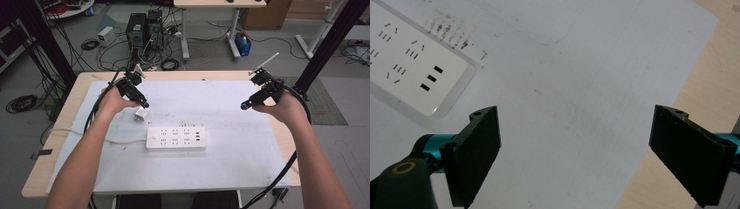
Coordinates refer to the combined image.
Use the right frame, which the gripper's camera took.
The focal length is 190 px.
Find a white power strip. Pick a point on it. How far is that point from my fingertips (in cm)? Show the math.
Where the fingertips would meet: pixel (569, 115), depth ≈ 11.2 cm
White power strip: pixel (411, 65), depth ≈ 24.2 cm
Forward = object depth − fingertip depth = 24.2 − 11.2 = 13.0 cm
Right of the fingertips ≈ -19.3 cm
Down from the fingertips ≈ -5.6 cm
Total distance = √(forward² + right² + down²) = √(13.0² + (-19.3)² + (-5.6)²) = 23.9 cm
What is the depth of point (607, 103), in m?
0.279
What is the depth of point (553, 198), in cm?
26.1
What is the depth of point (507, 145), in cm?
26.5
